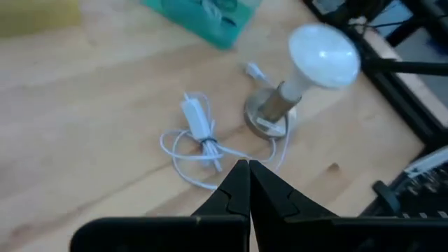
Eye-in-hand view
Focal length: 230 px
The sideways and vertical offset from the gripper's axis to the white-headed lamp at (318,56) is 98 millimetres right and 44 millimetres up.
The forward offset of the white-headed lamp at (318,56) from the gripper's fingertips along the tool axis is 179 millimetres.
